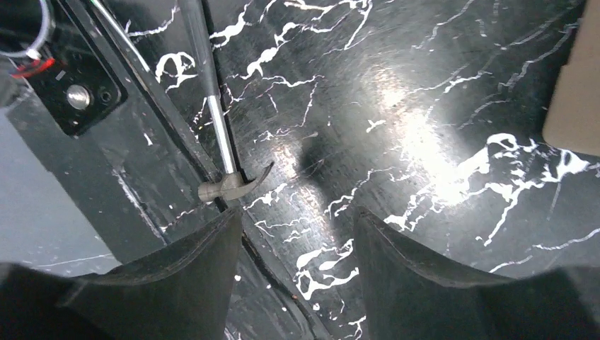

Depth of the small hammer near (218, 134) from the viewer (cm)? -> Approximately 25 cm
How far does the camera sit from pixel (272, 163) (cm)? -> Approximately 26 cm
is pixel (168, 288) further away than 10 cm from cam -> Nope
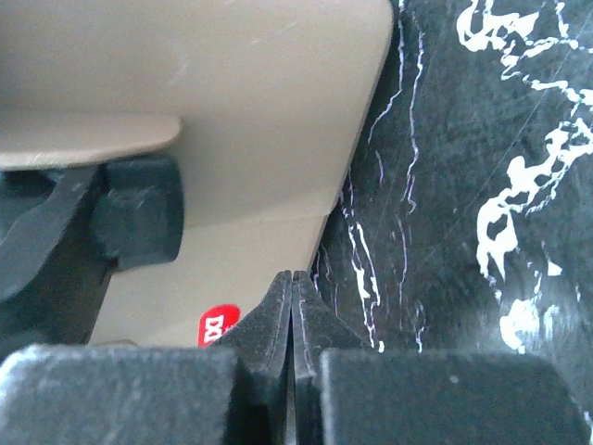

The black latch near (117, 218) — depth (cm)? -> Approximately 13 cm
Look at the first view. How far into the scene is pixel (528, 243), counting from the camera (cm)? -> Approximately 25 cm
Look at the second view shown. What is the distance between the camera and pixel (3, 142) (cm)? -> Approximately 10 cm
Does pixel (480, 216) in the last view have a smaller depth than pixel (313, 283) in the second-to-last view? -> Yep
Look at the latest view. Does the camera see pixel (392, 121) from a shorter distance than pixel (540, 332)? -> Nope
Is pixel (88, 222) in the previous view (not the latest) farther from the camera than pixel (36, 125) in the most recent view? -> Yep
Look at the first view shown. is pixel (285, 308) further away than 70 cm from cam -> Nope
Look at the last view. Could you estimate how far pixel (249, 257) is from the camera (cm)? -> Approximately 22 cm
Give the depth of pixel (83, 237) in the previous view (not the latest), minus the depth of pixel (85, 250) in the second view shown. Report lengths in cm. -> 17 cm
